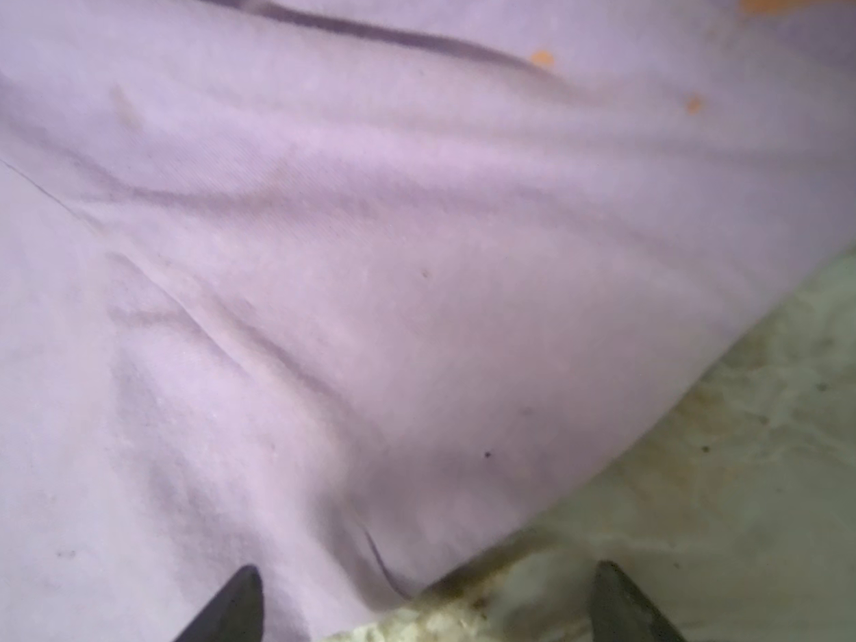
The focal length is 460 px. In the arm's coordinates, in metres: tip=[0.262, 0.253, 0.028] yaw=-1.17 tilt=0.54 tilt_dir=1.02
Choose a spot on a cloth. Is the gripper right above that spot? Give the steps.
Cloth: at (279, 275)
Spot straight below the gripper: (441, 557)
Error right in the image: about -0.039 m
Error up in the image: about 0.061 m
Image right, in the arm's axes = (cos(yaw), sin(yaw)) = (cos(-1.17), sin(-1.17)) = (0.390, -0.921)
Image up, in the arm's axes = (-sin(yaw), cos(yaw)) = (0.921, 0.390)
Move = error right * image right + error up * image up = -0.039 * (0.390, -0.921) + 0.061 * (0.921, 0.390) = (0.041, 0.060) m
Target = tip + move = (0.262, 0.253) + (0.041, 0.060) = (0.303, 0.313) m
Distance to move = sqrt(0.041^2 + 0.060^2) = 0.073 m
Lined up (within 0.02 m)? 0.073 >= 0.02, so no
